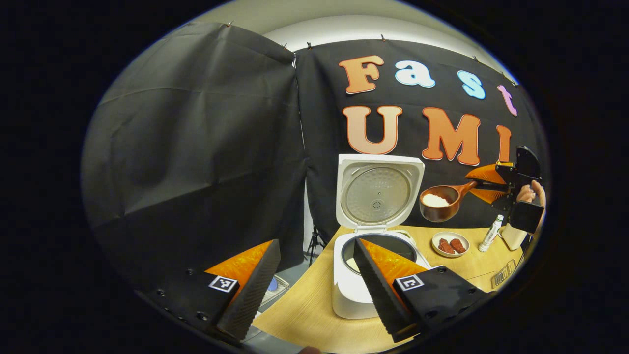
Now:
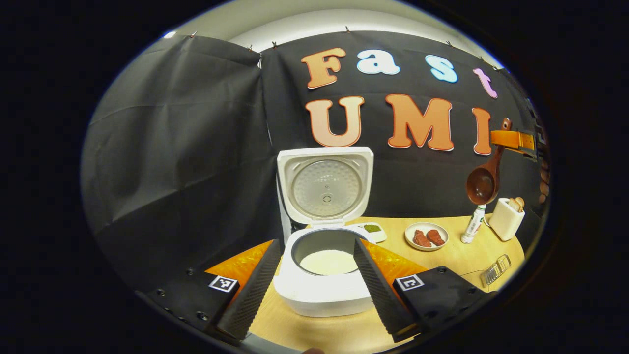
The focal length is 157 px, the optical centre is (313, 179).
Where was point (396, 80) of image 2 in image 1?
[432, 94]
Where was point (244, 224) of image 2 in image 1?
[271, 226]
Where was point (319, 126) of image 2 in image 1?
[355, 132]
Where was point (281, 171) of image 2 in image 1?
[340, 175]
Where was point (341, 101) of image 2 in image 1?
[379, 109]
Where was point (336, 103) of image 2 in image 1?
[374, 111]
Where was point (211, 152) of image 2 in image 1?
[247, 148]
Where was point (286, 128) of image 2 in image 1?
[320, 131]
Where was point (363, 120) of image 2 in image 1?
[399, 130]
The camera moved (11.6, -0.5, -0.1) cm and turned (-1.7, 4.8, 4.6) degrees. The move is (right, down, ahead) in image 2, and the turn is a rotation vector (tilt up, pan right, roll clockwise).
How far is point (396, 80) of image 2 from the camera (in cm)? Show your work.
Same point in image 1: (432, 94)
Lens distortion: too large to triangulate
Depth by eye ≈ 56.8 cm
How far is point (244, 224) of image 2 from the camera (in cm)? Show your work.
Same point in image 1: (271, 226)
Lens distortion: too large to triangulate
Depth by eye ≈ 81.2 cm
